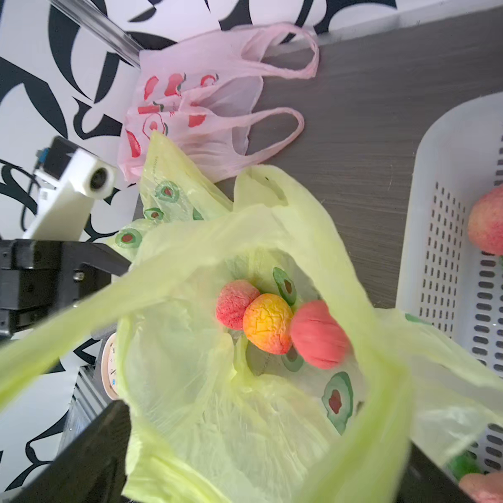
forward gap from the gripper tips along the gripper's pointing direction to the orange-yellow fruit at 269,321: 16.6 cm
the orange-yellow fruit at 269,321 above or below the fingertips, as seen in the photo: above
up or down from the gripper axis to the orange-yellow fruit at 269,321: down
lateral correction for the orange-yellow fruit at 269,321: right
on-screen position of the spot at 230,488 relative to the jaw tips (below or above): below
